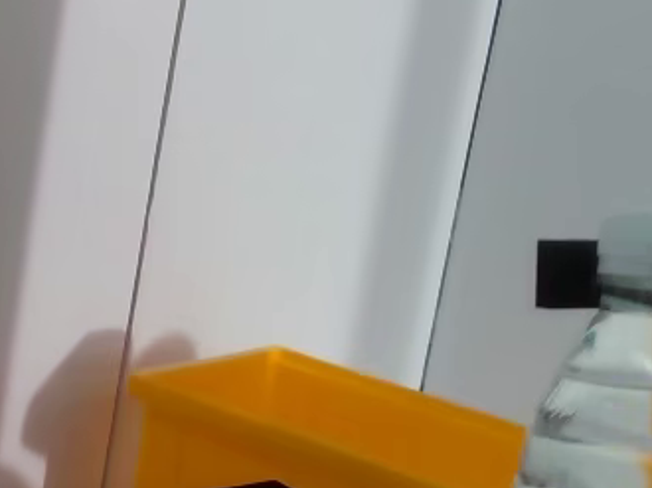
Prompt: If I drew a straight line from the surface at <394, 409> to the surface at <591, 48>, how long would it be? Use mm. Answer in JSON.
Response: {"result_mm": 414}

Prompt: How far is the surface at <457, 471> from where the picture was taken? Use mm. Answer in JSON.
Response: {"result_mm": 626}

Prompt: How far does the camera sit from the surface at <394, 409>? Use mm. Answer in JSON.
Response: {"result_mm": 643}

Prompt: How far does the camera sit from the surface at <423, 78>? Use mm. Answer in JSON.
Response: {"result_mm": 884}

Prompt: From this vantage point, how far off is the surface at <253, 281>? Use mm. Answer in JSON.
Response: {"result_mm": 734}

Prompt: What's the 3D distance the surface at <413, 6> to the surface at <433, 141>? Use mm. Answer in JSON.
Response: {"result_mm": 121}

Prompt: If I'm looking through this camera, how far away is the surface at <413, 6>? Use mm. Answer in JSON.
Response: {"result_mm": 842}

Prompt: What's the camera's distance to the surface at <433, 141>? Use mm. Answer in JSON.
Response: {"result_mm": 924}

